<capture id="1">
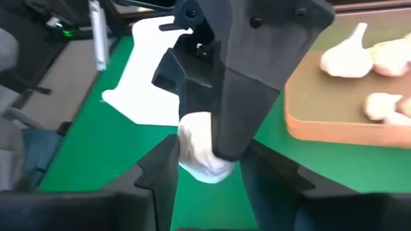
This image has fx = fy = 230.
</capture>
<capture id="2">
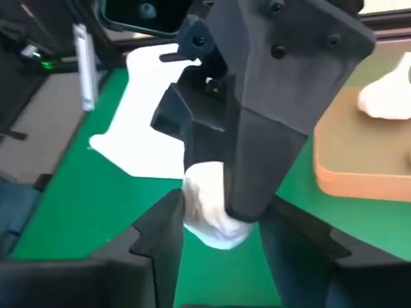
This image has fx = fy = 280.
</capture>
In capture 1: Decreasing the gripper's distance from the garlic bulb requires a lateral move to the right.
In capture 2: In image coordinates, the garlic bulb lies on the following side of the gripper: right.
